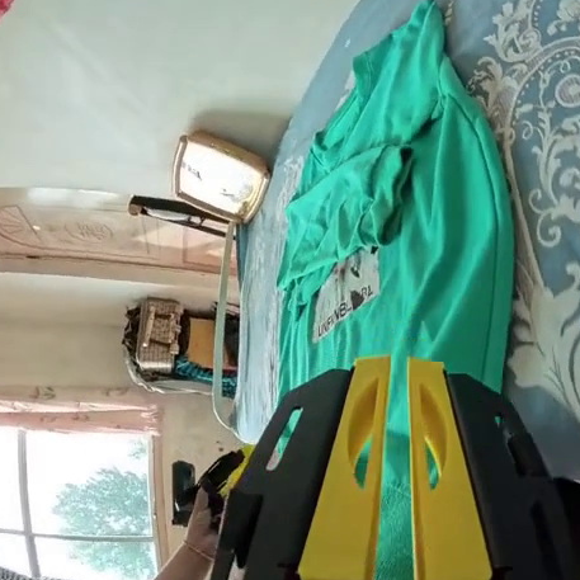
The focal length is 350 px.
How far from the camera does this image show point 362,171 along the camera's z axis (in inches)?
18.94

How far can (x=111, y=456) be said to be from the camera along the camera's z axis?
3.349 m

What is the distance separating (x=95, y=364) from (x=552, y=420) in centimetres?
402.2

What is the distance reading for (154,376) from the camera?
3029 millimetres

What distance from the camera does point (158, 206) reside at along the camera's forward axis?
1841mm

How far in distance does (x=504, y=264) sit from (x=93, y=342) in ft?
13.199

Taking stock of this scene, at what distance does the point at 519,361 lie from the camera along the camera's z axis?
0.666 ft

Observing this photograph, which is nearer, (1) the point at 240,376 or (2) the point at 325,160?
(2) the point at 325,160

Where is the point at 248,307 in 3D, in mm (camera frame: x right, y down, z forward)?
(-171, 67, 1467)

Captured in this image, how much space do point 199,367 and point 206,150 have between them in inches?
83.54

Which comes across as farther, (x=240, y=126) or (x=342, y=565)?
(x=240, y=126)

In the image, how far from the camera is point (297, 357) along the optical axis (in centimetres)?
73.2

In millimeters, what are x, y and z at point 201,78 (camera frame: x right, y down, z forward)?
(-334, -716, 1133)

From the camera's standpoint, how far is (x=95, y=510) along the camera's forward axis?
3.154 m

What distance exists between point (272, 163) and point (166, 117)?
451 mm

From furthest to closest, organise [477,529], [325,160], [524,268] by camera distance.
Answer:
[325,160]
[524,268]
[477,529]

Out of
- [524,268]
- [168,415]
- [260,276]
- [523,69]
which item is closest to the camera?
[524,268]

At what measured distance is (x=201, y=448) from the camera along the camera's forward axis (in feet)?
11.280

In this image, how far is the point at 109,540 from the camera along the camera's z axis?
308.5 cm

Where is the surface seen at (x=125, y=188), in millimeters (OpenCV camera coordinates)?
(-834, -520, 1730)

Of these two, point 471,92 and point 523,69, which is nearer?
point 523,69

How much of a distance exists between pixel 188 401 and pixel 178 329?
0.993 m

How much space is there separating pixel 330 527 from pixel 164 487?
12.861 ft
